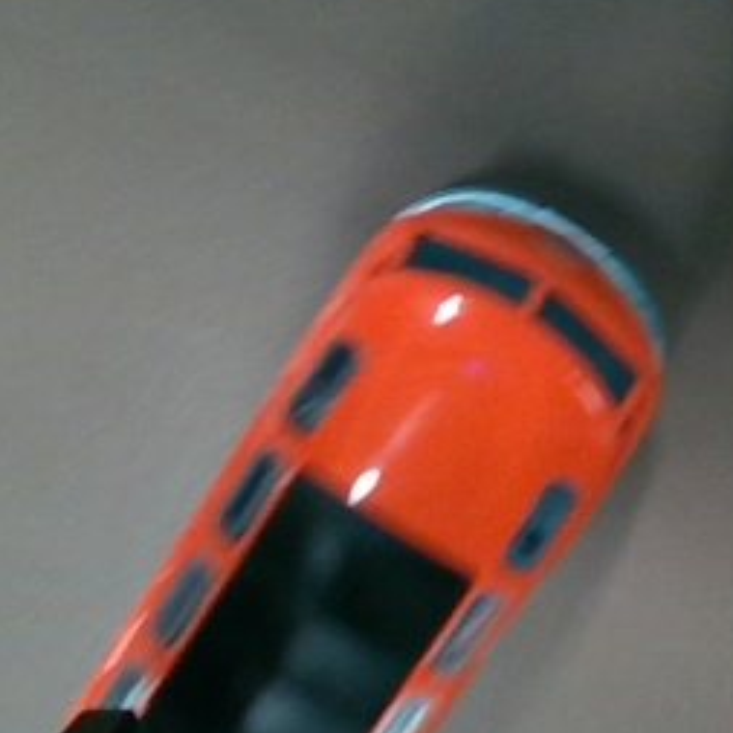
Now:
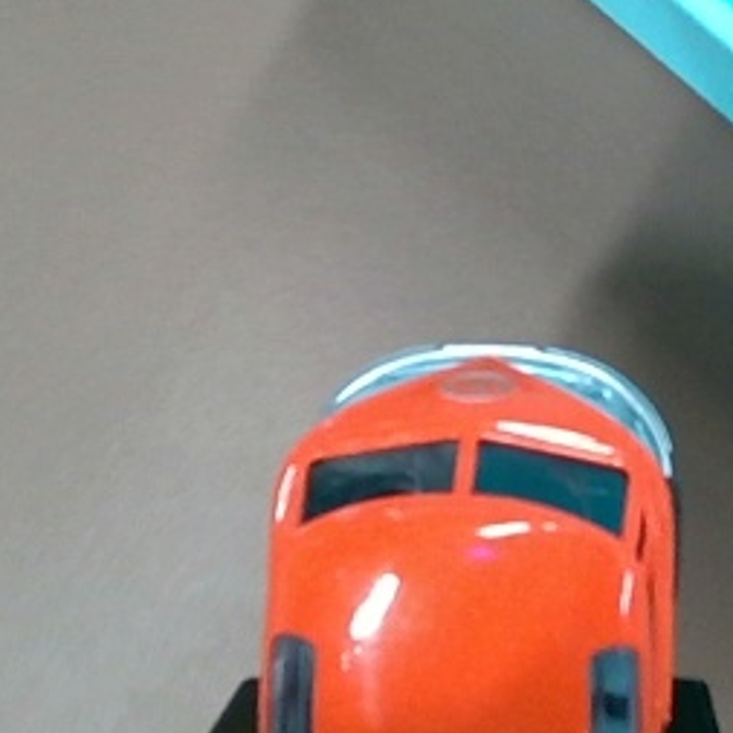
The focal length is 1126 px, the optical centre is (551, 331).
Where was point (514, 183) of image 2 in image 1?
out of view
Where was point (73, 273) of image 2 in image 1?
out of view
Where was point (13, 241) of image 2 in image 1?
out of view
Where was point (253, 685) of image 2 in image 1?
on the gripper
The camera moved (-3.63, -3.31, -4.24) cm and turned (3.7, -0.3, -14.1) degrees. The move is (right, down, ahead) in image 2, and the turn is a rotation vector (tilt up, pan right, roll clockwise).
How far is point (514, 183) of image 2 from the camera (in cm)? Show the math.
Match in image 1: out of view, so can't triangulate
Estimated depth ≈ 23.8 cm
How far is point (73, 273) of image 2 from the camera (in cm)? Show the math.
Match in image 1: out of view, so can't triangulate
Estimated depth ≈ 24.6 cm
